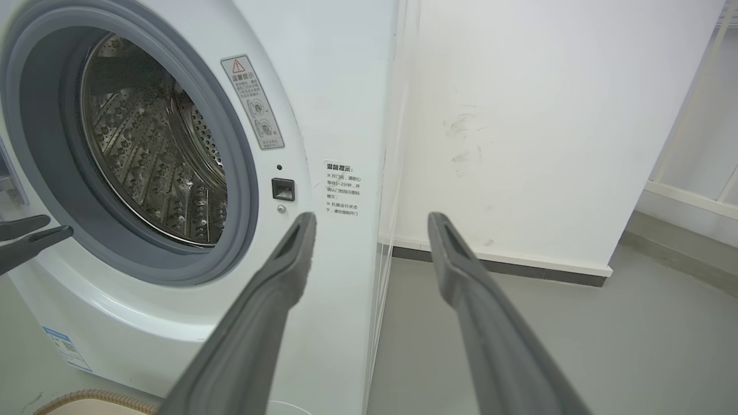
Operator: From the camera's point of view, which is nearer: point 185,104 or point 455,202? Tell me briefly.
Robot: Looks like point 185,104.
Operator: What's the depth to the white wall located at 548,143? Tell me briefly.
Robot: Close to 75.7 cm.
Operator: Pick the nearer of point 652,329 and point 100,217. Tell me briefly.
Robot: point 100,217
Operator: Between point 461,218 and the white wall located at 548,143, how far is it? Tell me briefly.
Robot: approx 31.1 cm
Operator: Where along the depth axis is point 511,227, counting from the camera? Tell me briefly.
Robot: I'd estimate 86.8 cm.
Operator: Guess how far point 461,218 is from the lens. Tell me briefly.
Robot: Roughly 88.6 cm.
